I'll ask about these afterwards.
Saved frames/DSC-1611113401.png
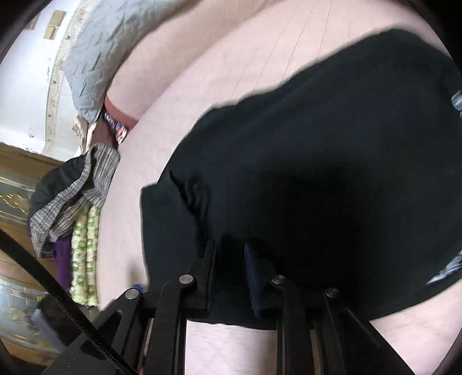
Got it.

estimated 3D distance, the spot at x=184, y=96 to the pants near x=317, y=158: 292 mm
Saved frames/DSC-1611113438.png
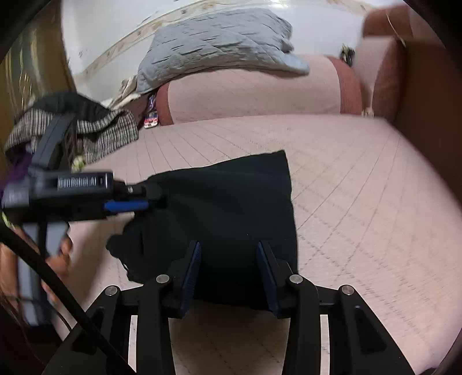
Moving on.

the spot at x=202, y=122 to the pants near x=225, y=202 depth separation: 368 mm
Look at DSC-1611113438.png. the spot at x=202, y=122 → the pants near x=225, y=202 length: 454 mm
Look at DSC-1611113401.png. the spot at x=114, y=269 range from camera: 343 mm
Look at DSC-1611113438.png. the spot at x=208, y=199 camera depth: 180 mm
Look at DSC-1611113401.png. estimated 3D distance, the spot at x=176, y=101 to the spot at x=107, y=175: 444 mm
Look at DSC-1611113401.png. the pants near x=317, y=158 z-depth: 99 mm
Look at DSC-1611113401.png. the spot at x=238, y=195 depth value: 139 mm
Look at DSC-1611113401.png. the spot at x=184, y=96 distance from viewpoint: 291 mm
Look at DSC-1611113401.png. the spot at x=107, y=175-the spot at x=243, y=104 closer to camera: the spot at x=243, y=104
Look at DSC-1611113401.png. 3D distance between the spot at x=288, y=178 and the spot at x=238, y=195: 43 mm
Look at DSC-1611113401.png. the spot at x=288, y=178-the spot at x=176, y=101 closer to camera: the spot at x=288, y=178
